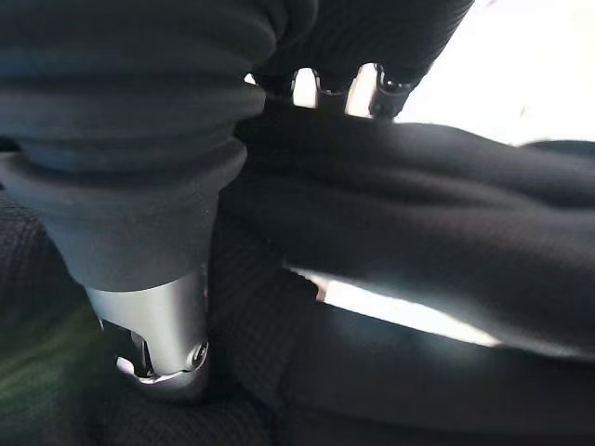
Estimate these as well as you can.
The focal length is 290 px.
What's the 3D distance the point at 175,385 to the point at 557,420?
Roughly 3.8 inches.

distance from camera to the point at 175,385?
About 2.6 inches from the camera.

Find the distance between the point at 317,45 and the camera.
Around 2.9 inches.

